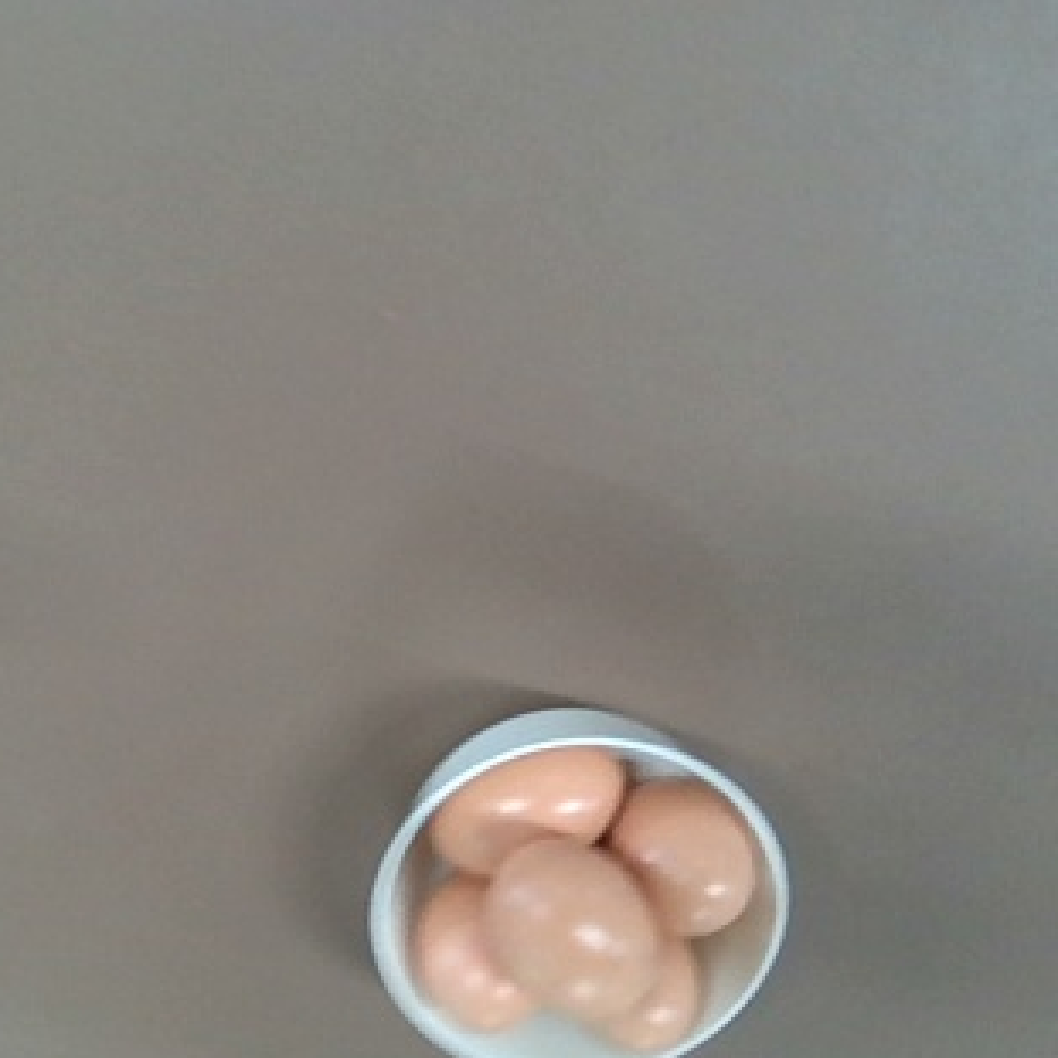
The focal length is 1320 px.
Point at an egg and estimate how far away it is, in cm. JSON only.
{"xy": [566, 790], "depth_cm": 37.7}
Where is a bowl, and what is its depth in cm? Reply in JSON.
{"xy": [549, 1049], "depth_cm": 40.5}
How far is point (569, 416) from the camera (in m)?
0.372
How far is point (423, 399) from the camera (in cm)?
37.1
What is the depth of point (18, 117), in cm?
34.5
